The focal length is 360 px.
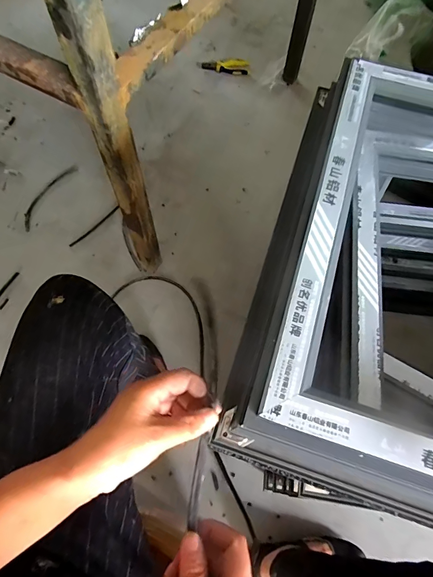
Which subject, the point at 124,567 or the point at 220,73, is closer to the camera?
the point at 124,567

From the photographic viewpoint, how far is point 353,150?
0.410 m

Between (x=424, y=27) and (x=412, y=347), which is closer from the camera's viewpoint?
(x=412, y=347)

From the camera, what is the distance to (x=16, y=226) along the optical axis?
1.072 metres

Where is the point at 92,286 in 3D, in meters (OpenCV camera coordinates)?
(-0.177, -0.003, 0.508)

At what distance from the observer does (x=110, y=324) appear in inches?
19.99

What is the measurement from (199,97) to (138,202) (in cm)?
78.9

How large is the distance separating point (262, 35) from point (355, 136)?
1315 mm

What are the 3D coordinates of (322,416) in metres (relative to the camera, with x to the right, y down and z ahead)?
(0.088, 0.106, 0.294)

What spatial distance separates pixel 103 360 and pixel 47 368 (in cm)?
7.3

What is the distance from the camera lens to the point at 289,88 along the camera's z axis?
1.292 meters

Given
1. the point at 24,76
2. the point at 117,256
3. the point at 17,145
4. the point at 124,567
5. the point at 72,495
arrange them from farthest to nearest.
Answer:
the point at 17,145 > the point at 117,256 > the point at 24,76 > the point at 124,567 > the point at 72,495

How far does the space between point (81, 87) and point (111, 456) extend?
1.628ft

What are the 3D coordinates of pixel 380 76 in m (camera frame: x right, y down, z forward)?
(0.213, -0.275, 0.461)

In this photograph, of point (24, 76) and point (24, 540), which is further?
point (24, 76)

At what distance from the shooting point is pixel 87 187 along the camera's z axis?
43.63 inches

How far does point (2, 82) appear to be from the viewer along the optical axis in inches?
49.48

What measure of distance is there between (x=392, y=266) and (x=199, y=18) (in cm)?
63.2

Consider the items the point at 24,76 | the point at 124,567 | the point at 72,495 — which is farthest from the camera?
the point at 24,76

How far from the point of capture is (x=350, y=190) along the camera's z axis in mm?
389

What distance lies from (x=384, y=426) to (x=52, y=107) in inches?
54.68

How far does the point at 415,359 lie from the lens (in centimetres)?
104.1

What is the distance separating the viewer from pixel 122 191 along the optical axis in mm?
712
